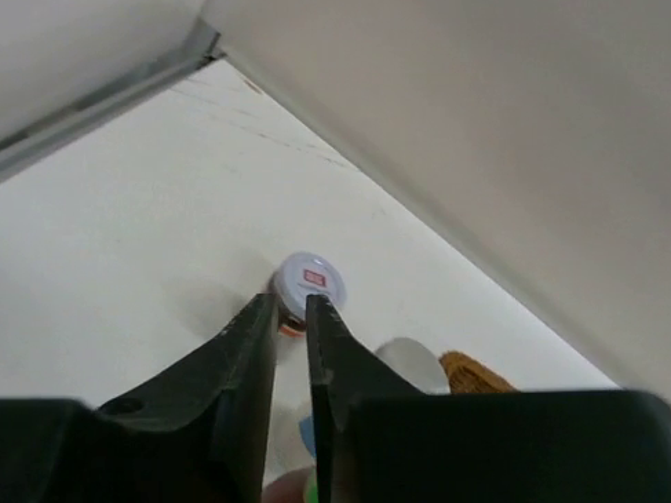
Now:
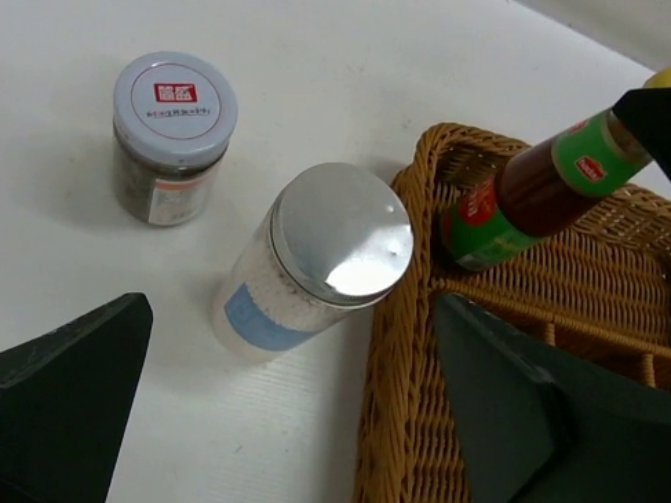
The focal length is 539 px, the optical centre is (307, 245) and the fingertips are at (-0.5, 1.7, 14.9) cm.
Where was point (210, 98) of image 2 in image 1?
[332, 286]
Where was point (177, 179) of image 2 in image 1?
[295, 329]
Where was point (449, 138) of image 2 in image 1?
[460, 362]
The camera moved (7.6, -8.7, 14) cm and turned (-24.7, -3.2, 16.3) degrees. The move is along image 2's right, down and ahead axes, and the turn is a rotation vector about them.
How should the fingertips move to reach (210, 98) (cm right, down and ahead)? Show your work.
Same point in image 1: (332, 286)
Lens distortion: small
Corrected for the turn = (332, 286) rotated by (24.7, 3.2, -16.3) degrees = (341, 34)
Parallax in x = 341 - 210 = 131 px
Pixels from centre = 341 - 307 = 34 px
Depth = (focal length × move right - pixels from centre × move ahead) / parallax = (539 × 7.6 - 34 × 14) / 131 = (4096.4 - 476) / 131 = 3620.4 / 131 = 27.6 cm
Right of the camera = (x - centre x) × depth / focal length = (210 - 307) × 27.6 / 539 = -5.0 cm
Down from the camera = (y - centre y) × depth / focal length = (98 - 245) × 27.6 / 539 = -7.5 cm
Offset = (right, down, depth) - fingertips = (-5.0, -7.5, 27.6) - (-0.5, 1.7, 14.9) = (-4.5, -9.2, 12.7) cm
Between the fingers? no
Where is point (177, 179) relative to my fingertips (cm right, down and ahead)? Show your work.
Same point in image 1: (295, 329)
Lens distortion: small
Corrected for the turn = (295, 329) rotated by (24.7, 3.2, -16.3) degrees = (316, 91)
Parallax in x = 316 - 177 = 139 px
Pixels from centre = 316 - 307 = 9 px
Depth = (focal length × move right - pixels from centre × move ahead) / parallax = (539 × 7.6 - 9 × 14) / 139 = (4096.4 - 126) / 139 = 3970.4 / 139 = 28.6 cm
Right of the camera = (x - centre x) × depth / focal length = (177 - 307) × 28.6 / 539 = -6.9 cm
Down from the camera = (y - centre y) × depth / focal length = (179 - 245) × 28.6 / 539 = -3.5 cm
Offset = (right, down, depth) - fingertips = (-6.9, -3.5, 28.6) - (-0.5, 1.7, 14.9) = (-6.4, -5.2, 13.7) cm
Between the fingers? no
